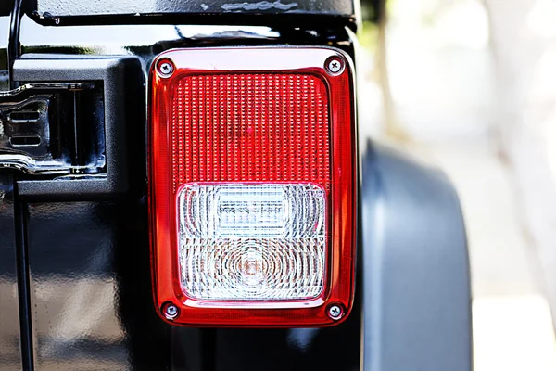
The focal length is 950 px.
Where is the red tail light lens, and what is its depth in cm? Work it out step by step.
Pixel: (252, 185)
Edges: (249, 48), (255, 324)
Size in the image = √((255 - 249)² + (324 - 48)²) = 276 px
Real size ≈ 21.3 cm
Distance = focal length · real size / size in the image = 950 · 21.3 / 276 = 73.3 cm
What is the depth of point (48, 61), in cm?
74.7
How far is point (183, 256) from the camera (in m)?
0.75
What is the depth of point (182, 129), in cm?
73.5
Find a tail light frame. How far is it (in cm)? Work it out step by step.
Pixel: (337, 191)
Edges: (254, 325), (257, 49)
Size in the image = √((257 - 254)² + (325 - 49)²) = 276 px
Real size ≈ 21.3 cm
Distance = focal length · real size / size in the image = 950 · 21.3 / 276 = 73.3 cm
